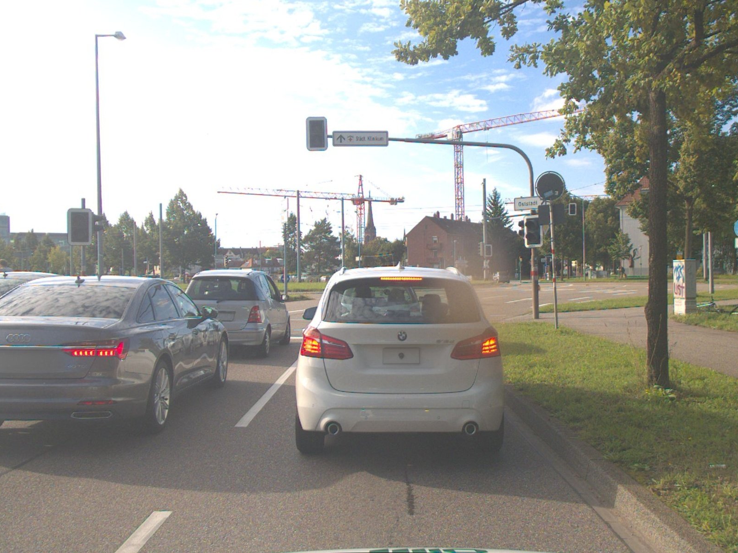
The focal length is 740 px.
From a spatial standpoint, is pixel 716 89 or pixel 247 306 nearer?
pixel 716 89

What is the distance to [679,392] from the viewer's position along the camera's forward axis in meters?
7.88

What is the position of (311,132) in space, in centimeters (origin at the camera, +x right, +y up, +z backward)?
(-179, 429, -2318)

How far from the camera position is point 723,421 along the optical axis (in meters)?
6.67

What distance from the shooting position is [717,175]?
95.3ft

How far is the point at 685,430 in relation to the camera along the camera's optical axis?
20.5ft

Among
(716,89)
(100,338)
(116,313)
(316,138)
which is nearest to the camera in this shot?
(100,338)

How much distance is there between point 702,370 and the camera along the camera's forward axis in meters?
9.59

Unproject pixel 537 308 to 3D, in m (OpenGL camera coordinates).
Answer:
(6.74, -1.22, -29.73)

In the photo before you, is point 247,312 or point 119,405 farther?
point 247,312

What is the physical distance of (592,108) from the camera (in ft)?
32.7

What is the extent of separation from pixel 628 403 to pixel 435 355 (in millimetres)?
2696

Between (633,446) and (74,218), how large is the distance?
1861 cm

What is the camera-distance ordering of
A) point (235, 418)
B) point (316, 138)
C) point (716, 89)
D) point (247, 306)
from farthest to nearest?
point (316, 138), point (247, 306), point (716, 89), point (235, 418)

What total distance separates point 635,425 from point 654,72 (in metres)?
3.06

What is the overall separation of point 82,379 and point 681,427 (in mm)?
5137

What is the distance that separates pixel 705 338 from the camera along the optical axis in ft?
46.5

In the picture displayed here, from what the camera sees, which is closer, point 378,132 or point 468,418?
point 468,418

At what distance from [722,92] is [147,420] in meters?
8.31

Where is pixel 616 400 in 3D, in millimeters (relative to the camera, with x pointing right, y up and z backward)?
(2604, -1244, -7768)

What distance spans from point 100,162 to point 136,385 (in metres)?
22.1

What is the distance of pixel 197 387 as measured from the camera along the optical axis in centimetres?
933

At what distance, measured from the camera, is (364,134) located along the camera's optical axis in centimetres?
2346
